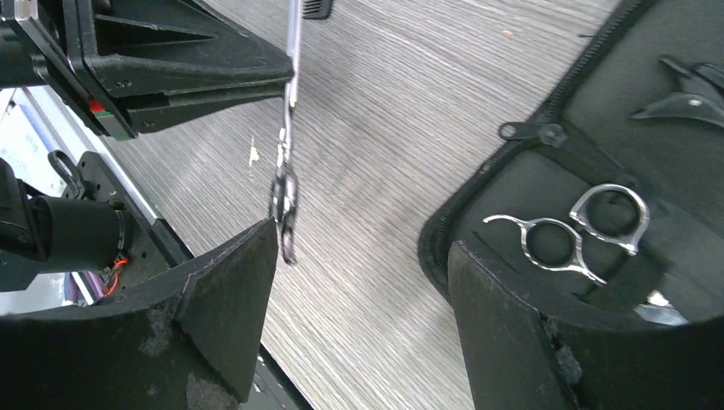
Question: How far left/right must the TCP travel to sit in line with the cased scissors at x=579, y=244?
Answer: Right: 10.3 cm

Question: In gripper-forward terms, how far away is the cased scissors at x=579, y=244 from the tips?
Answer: 1.3 cm

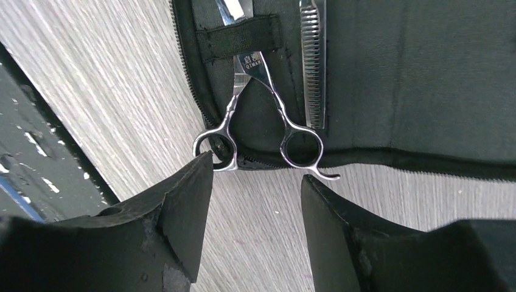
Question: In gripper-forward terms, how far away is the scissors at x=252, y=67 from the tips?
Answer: 3.6 cm

